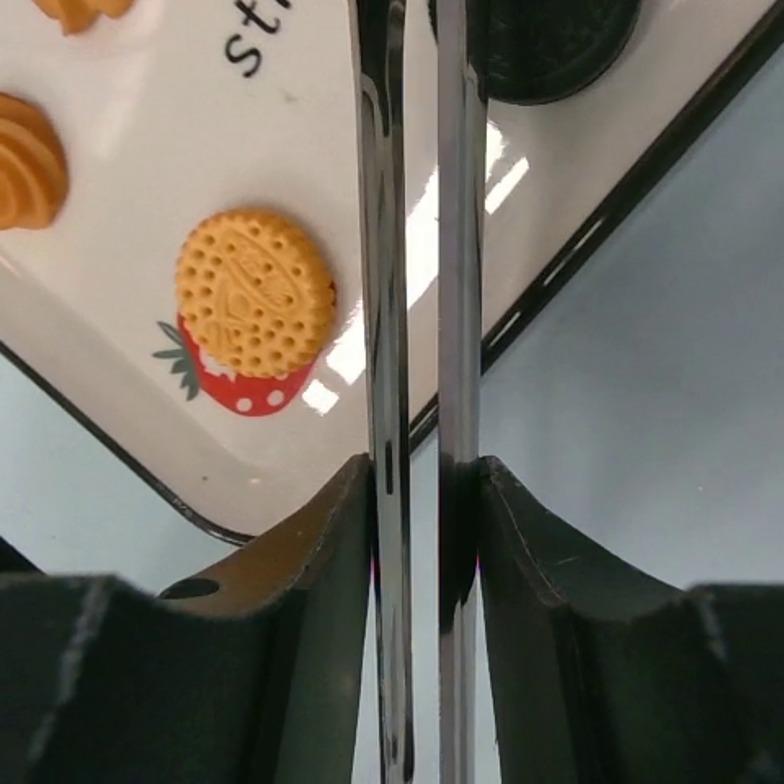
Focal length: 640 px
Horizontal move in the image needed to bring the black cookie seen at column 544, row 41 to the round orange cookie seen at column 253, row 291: left.
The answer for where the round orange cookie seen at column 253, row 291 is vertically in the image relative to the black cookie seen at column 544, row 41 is down.
